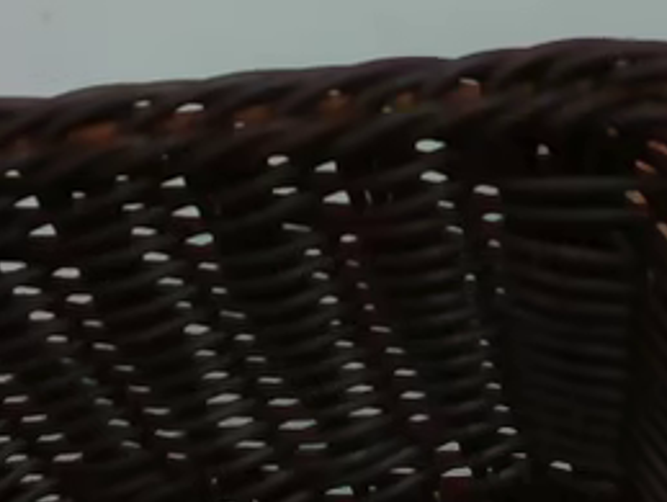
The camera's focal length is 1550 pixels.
Prompt: how far between the surface at (197,284) and the surface at (124,42)
a. 17.1 centimeters
b. 8.6 centimeters
Response: a

Prompt: So is the surface at (124,42) further from the camera than 18 centimeters, would you say?
a. Yes
b. No
Response: a

Prompt: how far away is the surface at (173,132) from the camera in this shot
a. 10.7 centimeters
b. 25.5 centimeters
c. 16.5 centimeters
d. 39.6 centimeters
Response: b

Prompt: Where along the depth axis is the surface at (554,333), counting from the camera?
a. 29.3 centimeters
b. 15.5 centimeters
Response: a

Prompt: Estimate depth: the surface at (413,230).
a. 51.2 centimeters
b. 27.2 centimeters
Response: b

Prompt: Taking depth into account, what's the distance between the surface at (446,88) and the surface at (413,230)?
a. 0.8 centimeters
b. 3.2 centimeters
c. 1.6 centimeters
d. 6.2 centimeters
Response: b

Prompt: How far off is the surface at (405,276) from whoever took this picture?
a. 19.3 centimeters
b. 28.4 centimeters
Response: b

Prompt: Estimate how far the surface at (554,333) lies from the surface at (173,132) in the physical scene.
a. 3.3 centimeters
b. 2.0 centimeters
c. 8.5 centimeters
d. 5.3 centimeters
Response: c

